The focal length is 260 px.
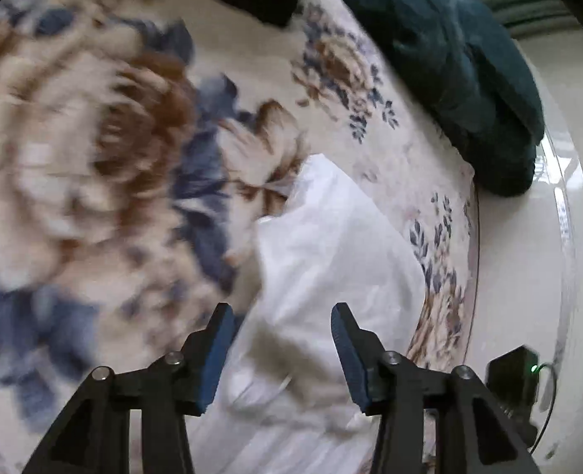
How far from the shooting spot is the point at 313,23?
255 millimetres

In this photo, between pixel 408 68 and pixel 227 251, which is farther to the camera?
pixel 408 68

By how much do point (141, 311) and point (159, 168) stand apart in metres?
0.091

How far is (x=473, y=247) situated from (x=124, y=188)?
0.794 meters

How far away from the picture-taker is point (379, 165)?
303 mm

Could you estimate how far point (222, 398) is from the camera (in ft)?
0.518

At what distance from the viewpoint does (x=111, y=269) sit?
0.123 metres

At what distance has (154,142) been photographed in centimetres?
14.4

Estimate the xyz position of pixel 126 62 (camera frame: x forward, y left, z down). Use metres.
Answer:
(0.124, 0.117, -0.127)

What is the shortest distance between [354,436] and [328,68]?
17.86 inches

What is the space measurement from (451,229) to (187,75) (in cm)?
53.3

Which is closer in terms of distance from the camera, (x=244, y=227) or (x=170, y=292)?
(x=170, y=292)

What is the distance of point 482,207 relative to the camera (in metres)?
0.711

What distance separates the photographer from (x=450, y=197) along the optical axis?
1.588 feet

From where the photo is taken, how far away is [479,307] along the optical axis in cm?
62.1

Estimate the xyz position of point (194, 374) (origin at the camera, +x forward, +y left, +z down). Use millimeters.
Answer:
(70, 31, 45)

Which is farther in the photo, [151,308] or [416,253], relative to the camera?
[416,253]

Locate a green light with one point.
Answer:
[534,369]
